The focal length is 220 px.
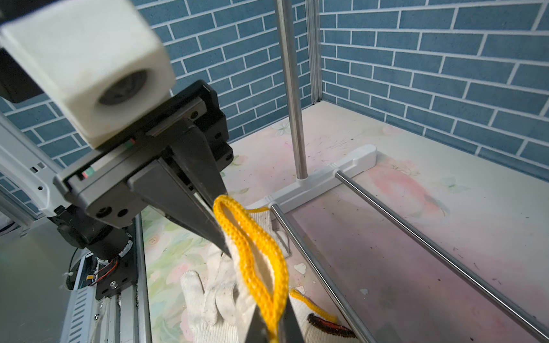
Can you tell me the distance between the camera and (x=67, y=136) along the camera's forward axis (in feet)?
1.869

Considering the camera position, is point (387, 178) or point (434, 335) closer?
point (434, 335)

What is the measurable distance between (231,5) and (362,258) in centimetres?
69.2

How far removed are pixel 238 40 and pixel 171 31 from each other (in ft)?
0.626

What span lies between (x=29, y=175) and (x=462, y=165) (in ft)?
2.561

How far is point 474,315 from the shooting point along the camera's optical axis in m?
0.279

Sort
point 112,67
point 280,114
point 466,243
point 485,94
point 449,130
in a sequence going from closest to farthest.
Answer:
point 112,67, point 466,243, point 485,94, point 449,130, point 280,114

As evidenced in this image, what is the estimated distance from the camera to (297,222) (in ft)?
1.424

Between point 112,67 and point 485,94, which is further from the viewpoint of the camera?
point 485,94

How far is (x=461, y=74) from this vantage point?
48.5 cm

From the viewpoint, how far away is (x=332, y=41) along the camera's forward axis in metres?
0.751

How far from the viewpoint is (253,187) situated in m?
0.543

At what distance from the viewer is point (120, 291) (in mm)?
385

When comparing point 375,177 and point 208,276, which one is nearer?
point 208,276

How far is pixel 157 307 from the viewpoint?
353mm

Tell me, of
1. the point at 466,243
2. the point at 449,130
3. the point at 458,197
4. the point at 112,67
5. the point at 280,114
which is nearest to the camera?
the point at 112,67

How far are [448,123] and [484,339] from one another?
444 mm

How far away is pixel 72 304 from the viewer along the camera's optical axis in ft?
1.253

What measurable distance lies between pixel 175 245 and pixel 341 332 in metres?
0.345

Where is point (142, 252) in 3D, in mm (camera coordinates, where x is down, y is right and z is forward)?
(161, -281, 445)

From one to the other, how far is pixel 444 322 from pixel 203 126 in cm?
36.3

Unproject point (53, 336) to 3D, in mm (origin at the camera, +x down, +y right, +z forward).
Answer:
(259, -374, 343)

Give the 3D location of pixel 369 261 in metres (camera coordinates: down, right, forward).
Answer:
(0.137, 0.154, 0.353)
